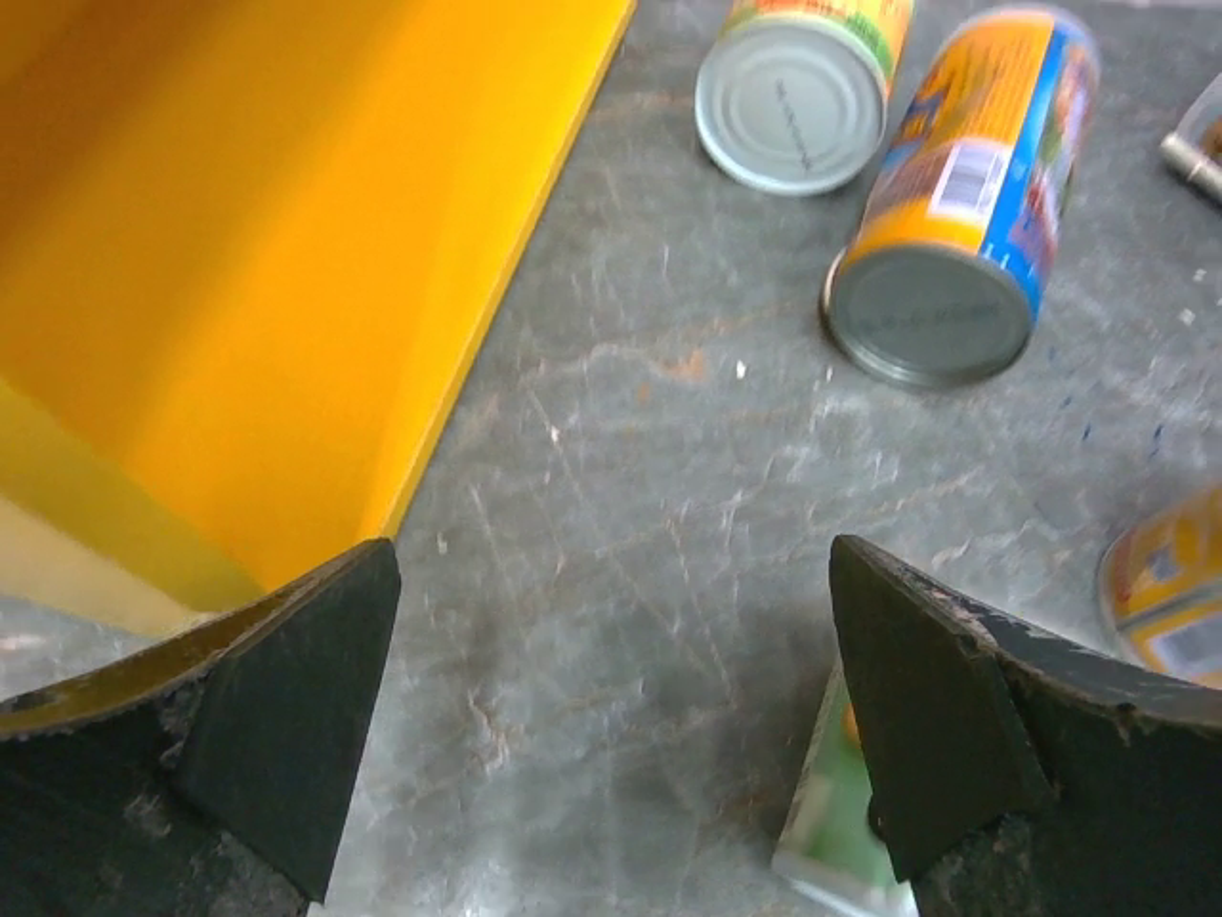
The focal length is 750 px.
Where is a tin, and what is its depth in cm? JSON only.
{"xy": [936, 291], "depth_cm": 23.4}
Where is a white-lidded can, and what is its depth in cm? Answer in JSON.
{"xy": [795, 77], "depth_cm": 27.4}
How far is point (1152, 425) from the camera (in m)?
0.27
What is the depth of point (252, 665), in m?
0.09
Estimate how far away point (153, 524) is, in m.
0.13
